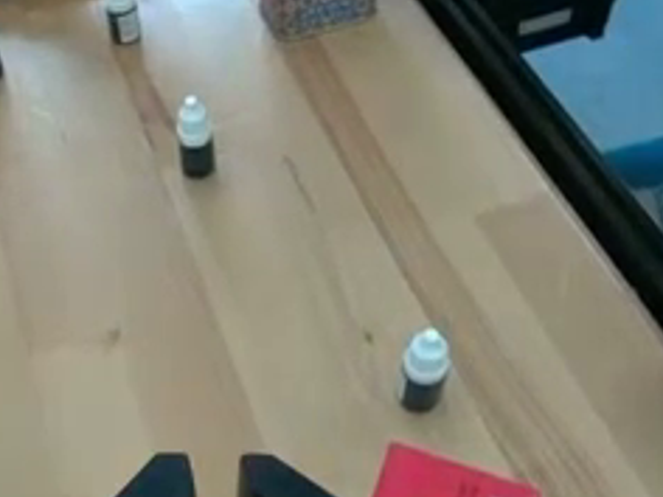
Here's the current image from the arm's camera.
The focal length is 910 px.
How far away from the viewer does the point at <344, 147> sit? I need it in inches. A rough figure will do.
21
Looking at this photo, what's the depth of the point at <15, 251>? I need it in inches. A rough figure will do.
18
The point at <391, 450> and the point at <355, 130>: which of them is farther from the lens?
point at <355, 130>
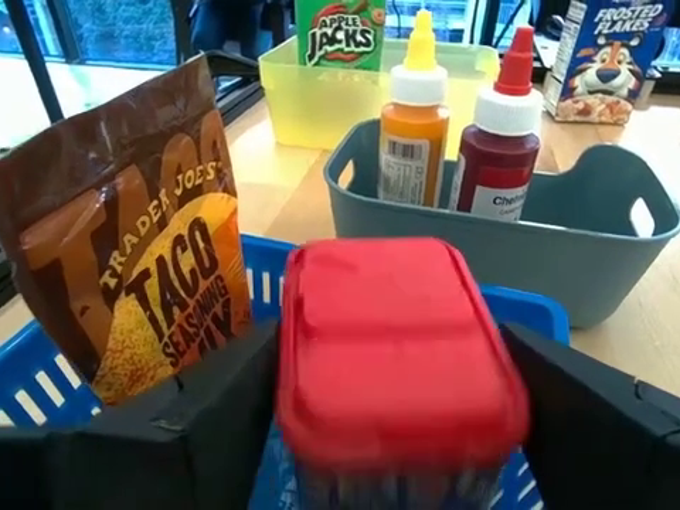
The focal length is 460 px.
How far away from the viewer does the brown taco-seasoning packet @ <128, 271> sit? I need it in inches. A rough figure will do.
4
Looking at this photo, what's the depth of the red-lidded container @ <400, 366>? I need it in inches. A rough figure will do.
3
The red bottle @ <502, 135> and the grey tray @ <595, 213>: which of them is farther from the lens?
grey tray
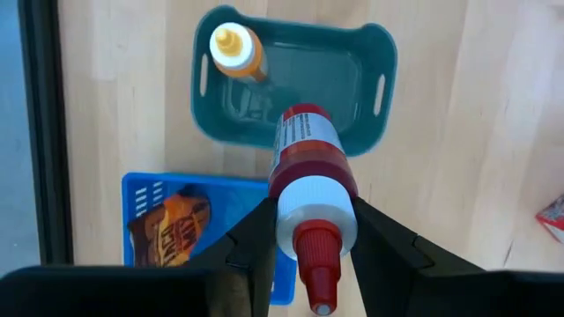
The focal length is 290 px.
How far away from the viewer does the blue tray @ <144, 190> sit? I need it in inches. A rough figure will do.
10
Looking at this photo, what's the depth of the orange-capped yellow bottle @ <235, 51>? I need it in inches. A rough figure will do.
7
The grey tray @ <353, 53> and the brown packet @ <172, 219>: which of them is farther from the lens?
grey tray
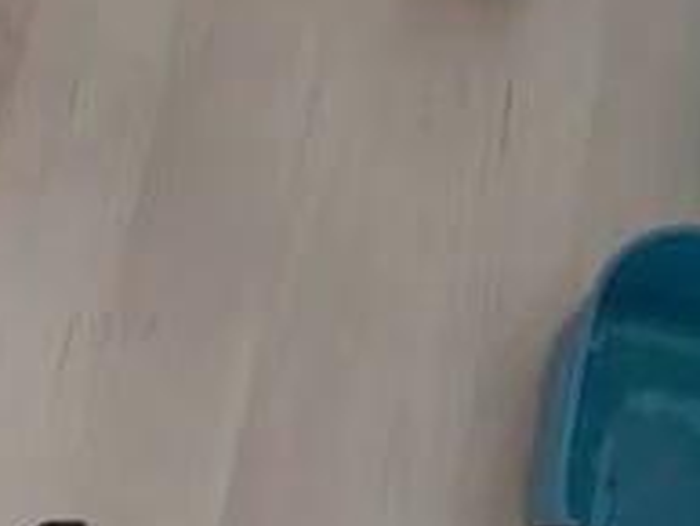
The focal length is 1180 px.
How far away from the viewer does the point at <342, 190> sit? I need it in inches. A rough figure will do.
15
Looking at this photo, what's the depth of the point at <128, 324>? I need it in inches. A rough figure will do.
14
